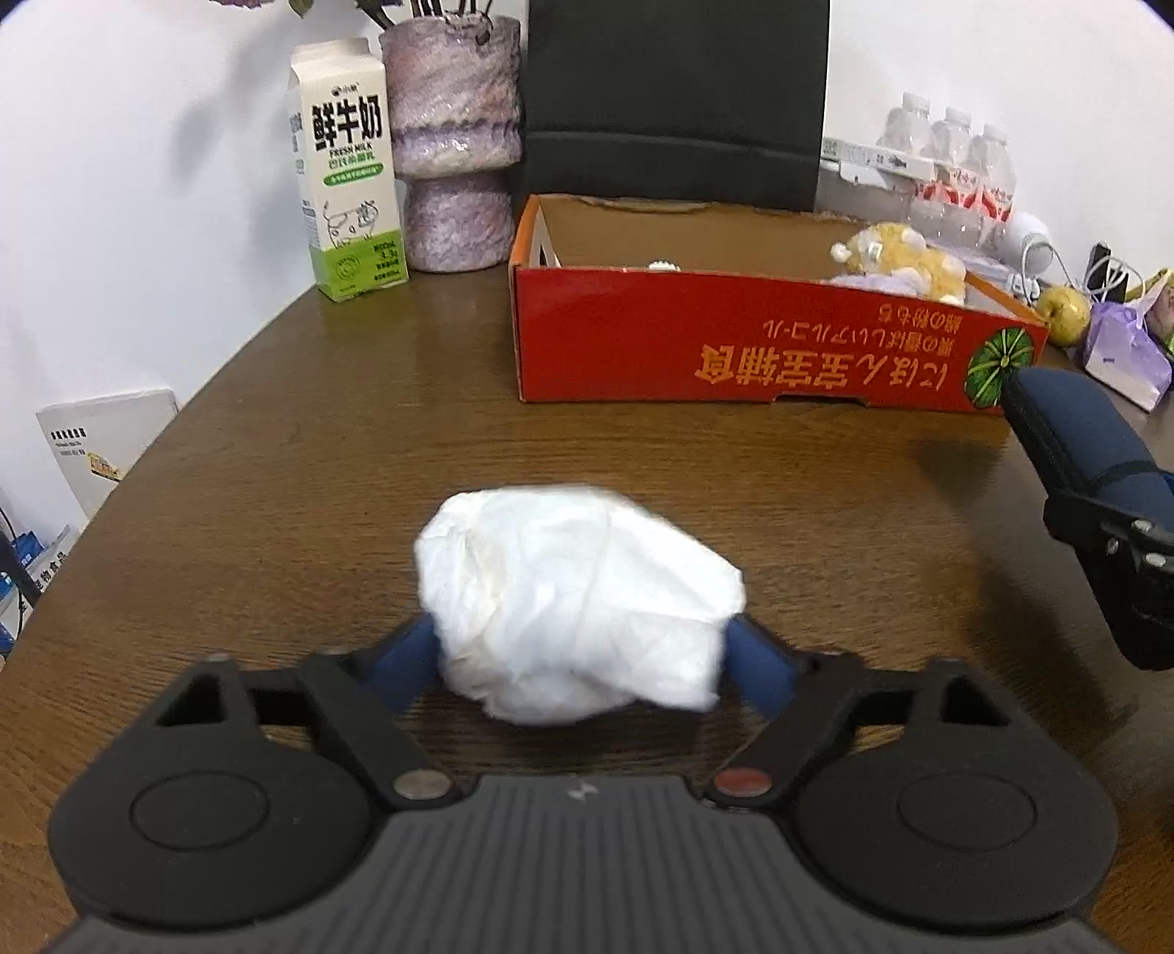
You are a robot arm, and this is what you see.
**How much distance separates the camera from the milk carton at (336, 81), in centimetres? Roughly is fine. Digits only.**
30

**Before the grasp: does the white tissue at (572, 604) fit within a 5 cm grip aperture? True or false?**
false

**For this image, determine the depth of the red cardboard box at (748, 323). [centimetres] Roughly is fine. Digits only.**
24

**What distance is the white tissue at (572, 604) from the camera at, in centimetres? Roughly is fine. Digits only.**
13

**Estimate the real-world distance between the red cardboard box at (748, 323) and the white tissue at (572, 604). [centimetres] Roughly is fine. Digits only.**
18

